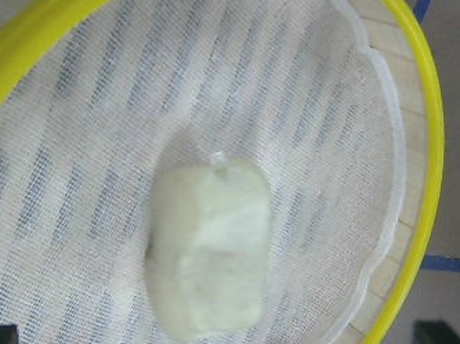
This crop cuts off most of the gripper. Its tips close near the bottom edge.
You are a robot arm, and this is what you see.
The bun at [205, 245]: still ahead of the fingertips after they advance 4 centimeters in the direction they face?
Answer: Yes.
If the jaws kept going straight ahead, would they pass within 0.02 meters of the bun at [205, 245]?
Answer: Yes.
